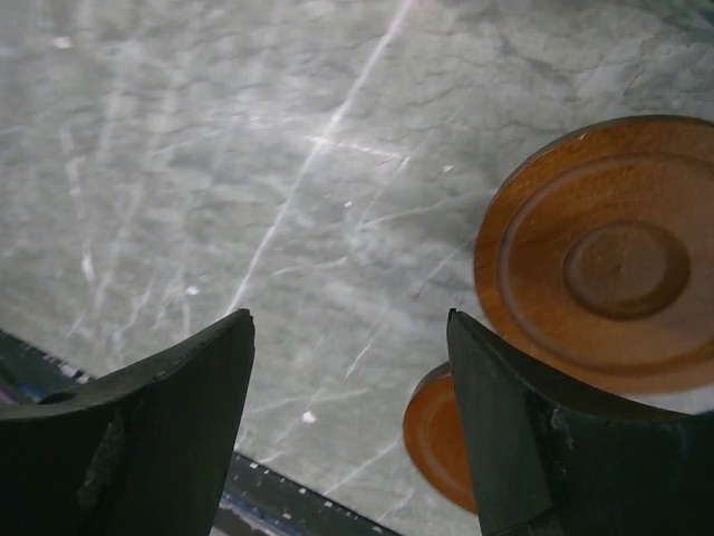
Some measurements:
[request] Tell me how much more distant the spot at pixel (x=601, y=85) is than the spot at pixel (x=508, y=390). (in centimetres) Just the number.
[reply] 6.0
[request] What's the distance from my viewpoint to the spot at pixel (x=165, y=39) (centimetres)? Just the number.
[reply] 19.5
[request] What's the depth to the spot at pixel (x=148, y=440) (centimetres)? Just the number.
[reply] 7.8
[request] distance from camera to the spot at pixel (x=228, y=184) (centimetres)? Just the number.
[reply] 21.8
